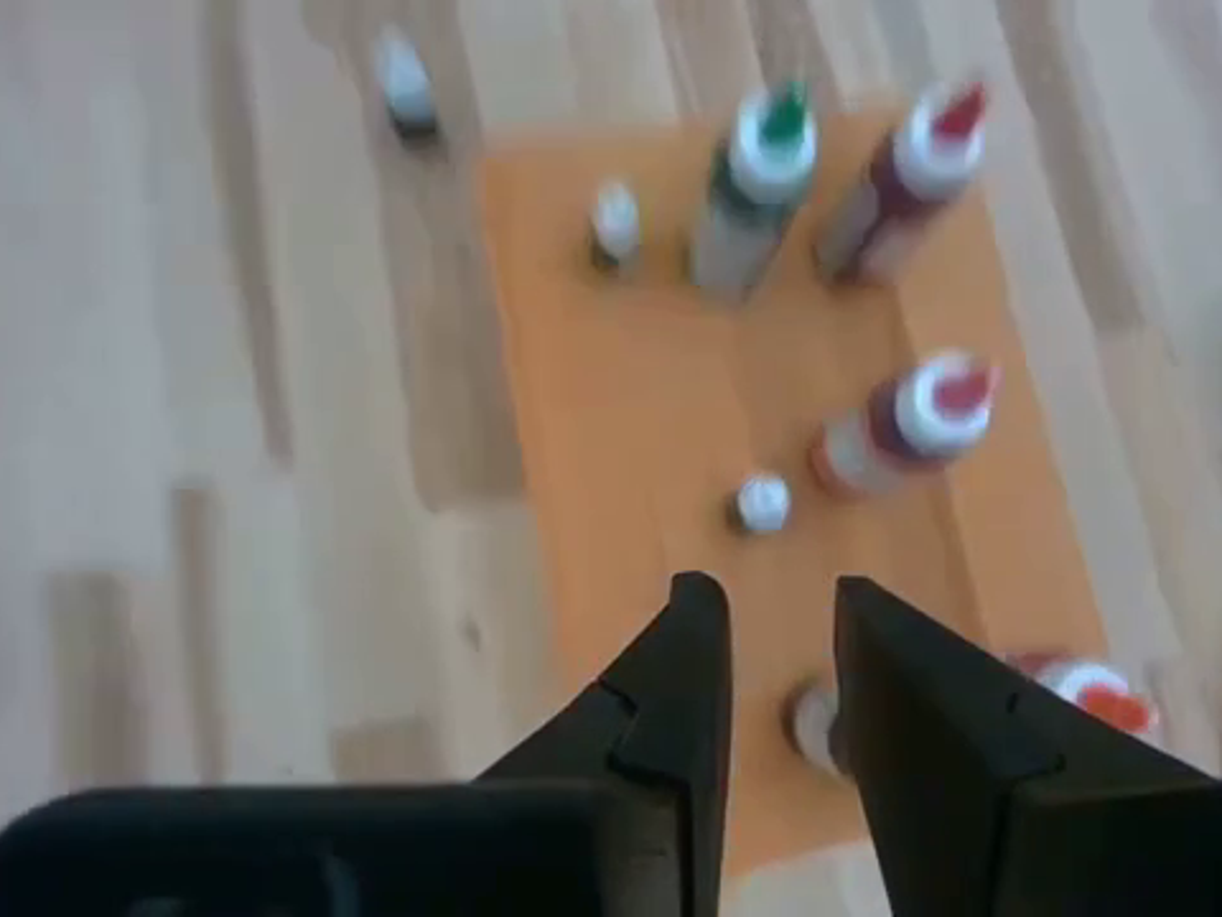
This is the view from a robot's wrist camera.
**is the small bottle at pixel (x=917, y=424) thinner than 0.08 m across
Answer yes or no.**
Yes

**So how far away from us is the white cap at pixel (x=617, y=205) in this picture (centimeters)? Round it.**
Estimated at 31 cm.

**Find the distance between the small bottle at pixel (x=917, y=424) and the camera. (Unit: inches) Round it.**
10 in.

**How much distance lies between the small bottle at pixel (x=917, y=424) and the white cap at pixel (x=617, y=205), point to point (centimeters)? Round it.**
It's about 14 cm.

